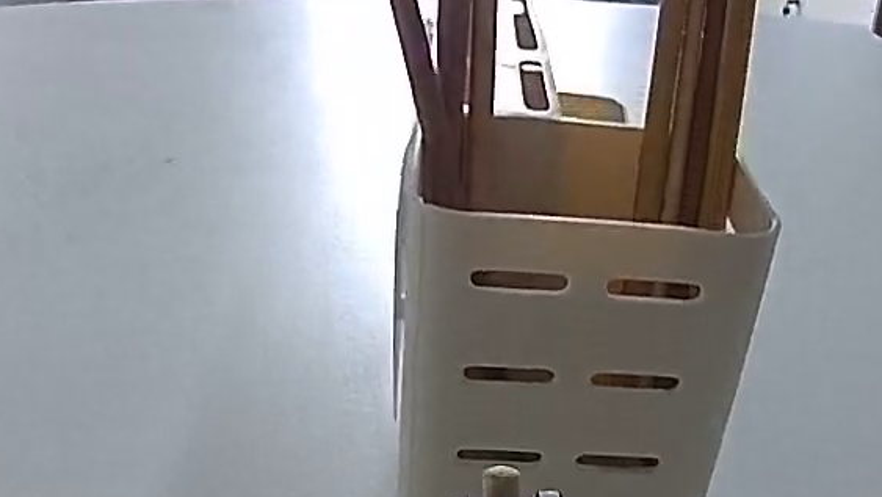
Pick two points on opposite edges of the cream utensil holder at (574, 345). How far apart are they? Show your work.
True size ≈ 7.5 cm
Opposite edges: (397, 338), (738, 379)
Size in the image = √((738 - 397)² + (379 - 338)²) = 343 px
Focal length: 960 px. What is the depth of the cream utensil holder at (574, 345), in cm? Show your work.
Depth = focal length × true size / size in the image = 960 × 7.5 / 343 = 21.0 cm
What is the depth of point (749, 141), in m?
0.675
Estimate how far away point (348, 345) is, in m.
0.427
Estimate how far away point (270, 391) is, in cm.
39.5
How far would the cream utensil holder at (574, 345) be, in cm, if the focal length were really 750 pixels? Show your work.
Depth = focal length × true size / size in the image = 750 × 7.5 / 343 = 16.4 cm
